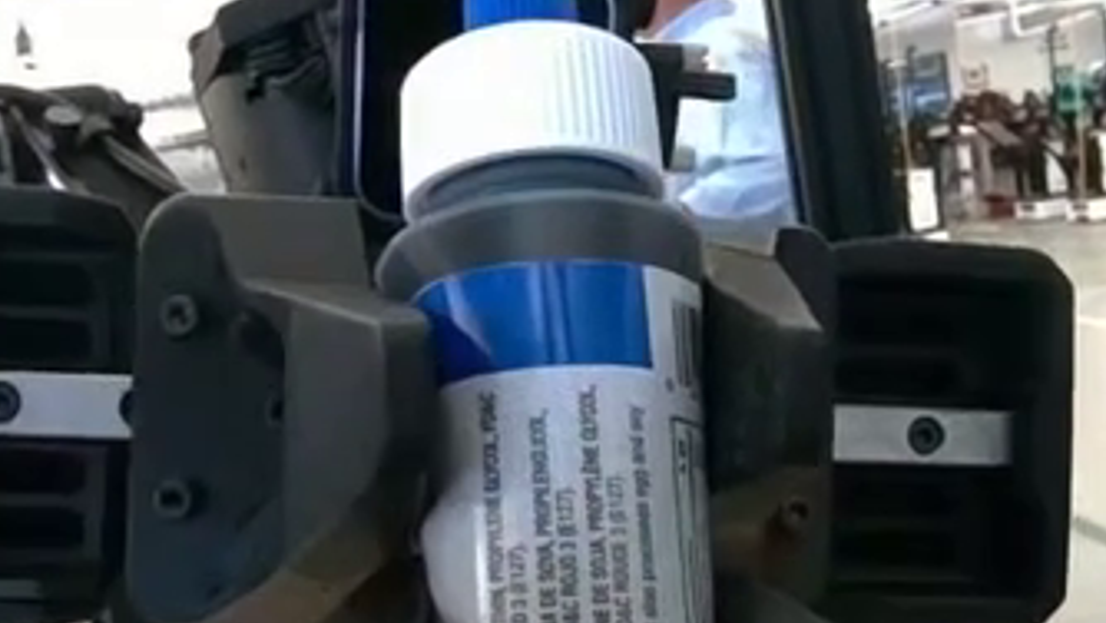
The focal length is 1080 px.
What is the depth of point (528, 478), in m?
0.091
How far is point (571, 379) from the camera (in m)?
0.093
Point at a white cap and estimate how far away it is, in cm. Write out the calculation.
Pixel: (524, 91)
Endpoints: (400, 122), (655, 102)
Span in pixels = √((655 − 400)² + (122 − 102)²) = 256 px
True span ≈ 2.5 cm
Depth = focal length × true span ÷ span in pixels = 1080 × 2.5 ÷ 256 = 10.5 cm
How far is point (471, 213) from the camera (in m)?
0.097
